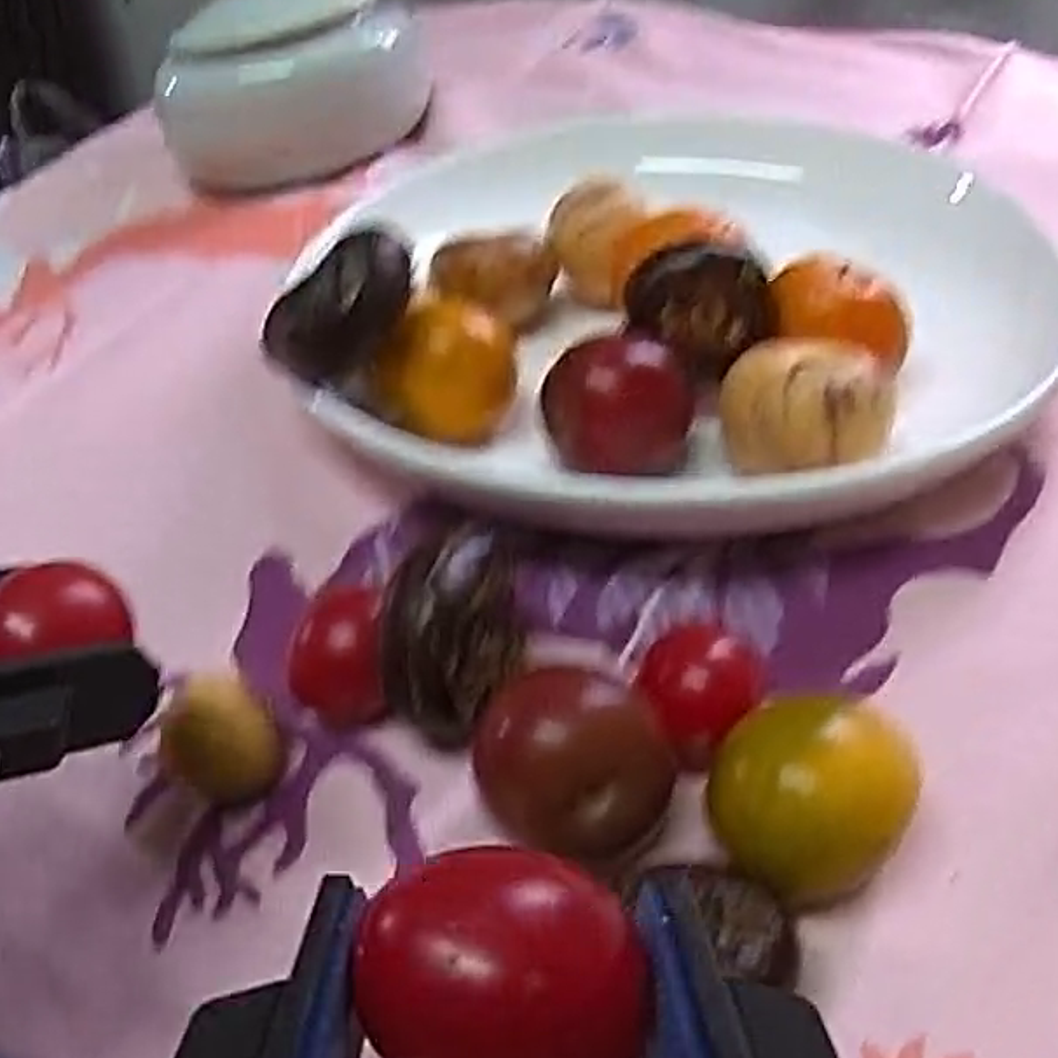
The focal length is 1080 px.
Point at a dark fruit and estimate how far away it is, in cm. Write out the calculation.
Pixel: (577, 776)
Edge pixels: (477, 730), (671, 794)
Span in the image = sqrt((671 - 477)^2 + (794 - 730)^2) = 204 px
Actual span: about 3.8 cm
Distance from the camera = focal length * actual span / span in the image = 1080 * 3.8 / 204 = 20.1 cm
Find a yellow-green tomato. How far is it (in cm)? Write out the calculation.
Pixel: (819, 776)
Edge pixels: (747, 872), (876, 711)
Span in the image = sqrt((876 - 747)^2 + (872 - 711)^2) = 206 px
Actual span: about 3.8 cm
Distance from the camera = focal length * actual span / span in the image = 1080 * 3.8 / 206 = 19.9 cm
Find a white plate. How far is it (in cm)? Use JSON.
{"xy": [994, 295], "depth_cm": 31.4}
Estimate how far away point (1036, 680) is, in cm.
22.9
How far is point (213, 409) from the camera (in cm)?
34.4
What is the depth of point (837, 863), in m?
0.183
